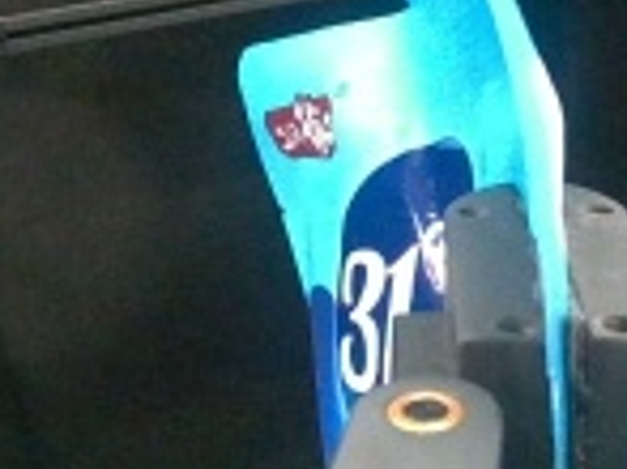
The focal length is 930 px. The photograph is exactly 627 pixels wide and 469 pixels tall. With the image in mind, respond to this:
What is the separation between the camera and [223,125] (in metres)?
1.199

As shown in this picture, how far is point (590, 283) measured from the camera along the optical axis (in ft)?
0.271

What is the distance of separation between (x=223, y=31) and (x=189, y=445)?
545 millimetres

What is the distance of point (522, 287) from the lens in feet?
0.278

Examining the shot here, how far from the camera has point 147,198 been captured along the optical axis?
1.185 m

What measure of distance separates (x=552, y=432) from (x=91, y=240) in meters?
1.130

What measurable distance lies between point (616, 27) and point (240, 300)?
0.687m

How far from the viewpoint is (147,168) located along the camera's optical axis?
117.6 centimetres

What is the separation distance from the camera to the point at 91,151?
1.148m

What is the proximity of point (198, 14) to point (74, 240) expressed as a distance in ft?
1.018

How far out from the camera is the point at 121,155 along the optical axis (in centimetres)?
116.1

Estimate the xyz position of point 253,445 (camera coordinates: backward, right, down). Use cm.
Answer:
(-131.7, -7.7, 29.2)

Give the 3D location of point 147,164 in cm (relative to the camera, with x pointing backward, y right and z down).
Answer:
(-117.5, -19.8, -8.7)

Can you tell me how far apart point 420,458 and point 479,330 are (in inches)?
0.60

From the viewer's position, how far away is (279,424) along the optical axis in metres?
1.326

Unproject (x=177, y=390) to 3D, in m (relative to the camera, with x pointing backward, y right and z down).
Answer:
(-1.255, -0.172, 0.203)

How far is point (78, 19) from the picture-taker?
105.2cm

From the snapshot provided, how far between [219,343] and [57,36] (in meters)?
0.448
